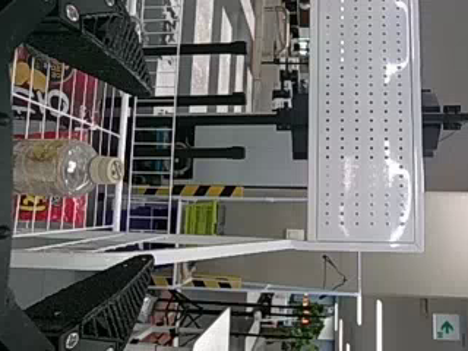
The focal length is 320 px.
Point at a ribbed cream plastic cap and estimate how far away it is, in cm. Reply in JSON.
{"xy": [106, 170], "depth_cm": 33.2}
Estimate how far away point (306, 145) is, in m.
1.561
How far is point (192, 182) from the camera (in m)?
2.308
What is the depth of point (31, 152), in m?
0.326
